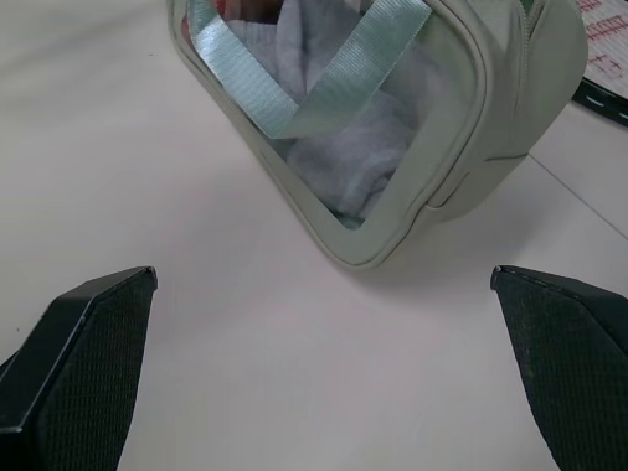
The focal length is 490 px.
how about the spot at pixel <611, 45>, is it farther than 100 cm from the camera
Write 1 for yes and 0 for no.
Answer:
0
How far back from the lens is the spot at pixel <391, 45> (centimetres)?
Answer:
21.5
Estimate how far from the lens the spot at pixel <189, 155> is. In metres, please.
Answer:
0.328
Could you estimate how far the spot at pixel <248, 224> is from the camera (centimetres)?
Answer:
30.5
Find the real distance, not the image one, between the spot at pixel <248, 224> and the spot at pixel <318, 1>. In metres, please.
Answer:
0.146
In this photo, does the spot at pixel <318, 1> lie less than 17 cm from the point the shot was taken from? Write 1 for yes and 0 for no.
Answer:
0
